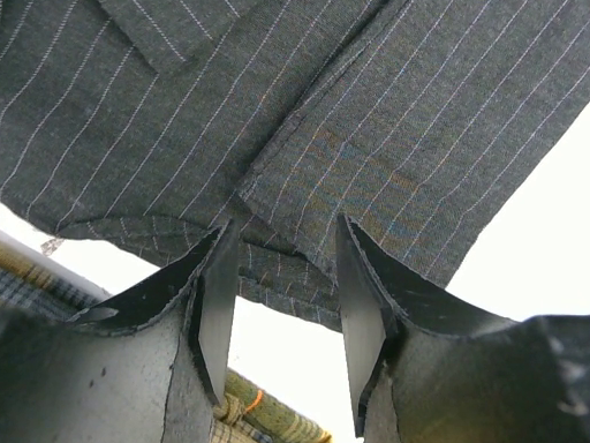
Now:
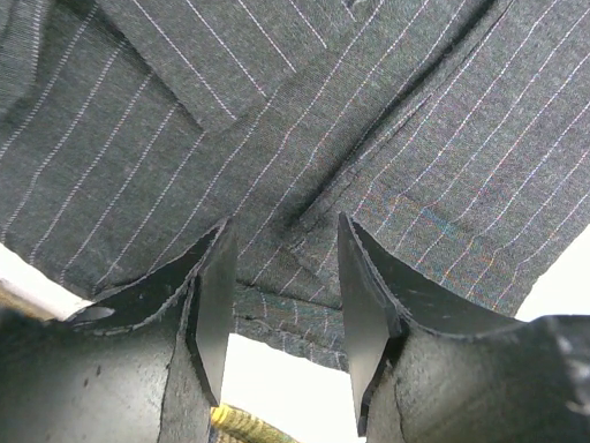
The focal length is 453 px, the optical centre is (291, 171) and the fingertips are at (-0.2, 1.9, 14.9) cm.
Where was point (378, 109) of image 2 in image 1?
[322, 58]
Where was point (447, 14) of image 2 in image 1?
out of view
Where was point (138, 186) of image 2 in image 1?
[98, 127]
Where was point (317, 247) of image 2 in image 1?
[267, 191]
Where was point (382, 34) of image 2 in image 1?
out of view
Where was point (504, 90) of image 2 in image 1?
[439, 40]
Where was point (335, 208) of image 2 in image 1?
[283, 152]
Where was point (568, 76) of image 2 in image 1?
[502, 29]
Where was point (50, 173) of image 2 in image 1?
[15, 111]
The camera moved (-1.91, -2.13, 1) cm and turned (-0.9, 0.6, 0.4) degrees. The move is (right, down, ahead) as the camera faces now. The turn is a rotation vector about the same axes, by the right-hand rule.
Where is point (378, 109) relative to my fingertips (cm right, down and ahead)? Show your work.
Same point in image 1: (322, 58)
Lens distortion: small
Corrected for the turn = (322, 58) rotated by (0.9, -0.6, -0.4) degrees = (317, 50)
Shift in x = 317 − 378 = -61 px
Pixels from centre = 317 − 291 = 26 px
Depth = (focal length × move right − pixels from centre × move ahead) ÷ shift = (453 × (-1.91) − 26 × 1) ÷ (-61) = (-865.23 − 26) ÷ (-61) = -891.23 ÷ (-61) = 14.6 cm
Right of the camera = (x − centre x) × depth ÷ focal length = (378 − 291) × 14.6 ÷ 453 = 2.8 cm
Down from the camera = (y − centre y) × depth ÷ focal length = (109 − 171) × 14.6 ÷ 453 = -2.0 cm
Offset = (right, down, depth) − fingertips = (2.8, -2.0, 14.6) − (-0.2, 1.9, 14.9) = (3.0, -3.9, -0.3) cm
Would closing now pinch that exact spot? no
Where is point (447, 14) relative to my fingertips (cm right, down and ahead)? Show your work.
Same point in image 1: out of view, so can't triangulate
Depth by eye ≈ 13.4 cm
Right of the camera = (x − centre x) × depth ÷ focal length = (447 − 291) × 13.4 ÷ 453 = 4.6 cm
Down from the camera = (y − centre y) × depth ÷ focal length = (14 − 171) × 13.4 ÷ 453 = -4.6 cm
Offset = (right, down, depth) − fingertips = (4.6, -4.6, 13.4) − (-0.2, 1.9, 14.9) = (4.8, -6.5, -1.5) cm
Would closing now pinch that exact spot? no
